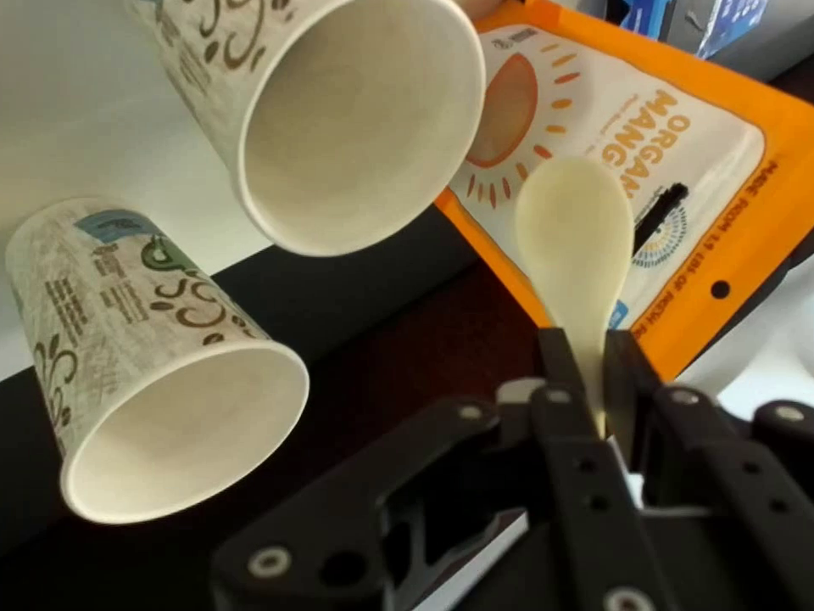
### Measure longest side of the printed cup near <175, 391>.
[A] 12.4cm [B] 8.1cm
A

### What's the distance to the printed cup near <175, 391> from the camera position?
[A] 53.9cm [B] 38.0cm [C] 26.8cm
C

### Could you work out the distance between the printed cup near <175, 391> and the dried mango pouch near <604, 96>?
[A] 14.1cm [B] 38.8cm [C] 64.5cm [D] 23.4cm
D

